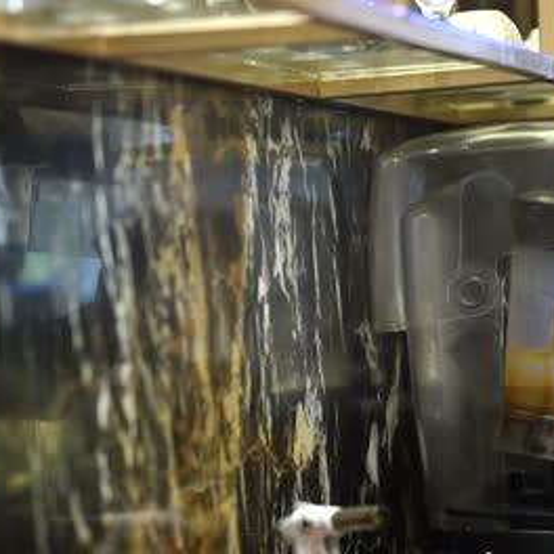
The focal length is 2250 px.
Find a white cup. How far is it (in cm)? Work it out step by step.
Position in the image: (487, 24)
Opposite edges: (452, 15), (519, 32)
Span in the image = sqrt((519 - 452)^2 + (32 - 15)^2) = 69 px
Real span ≈ 5.7 cm
Depth = focal length * real span / span in the image = 2250 * 5.7 / 69 = 185.9 cm
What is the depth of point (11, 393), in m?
1.50
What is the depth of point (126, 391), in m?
1.61
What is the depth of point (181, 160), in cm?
167.9
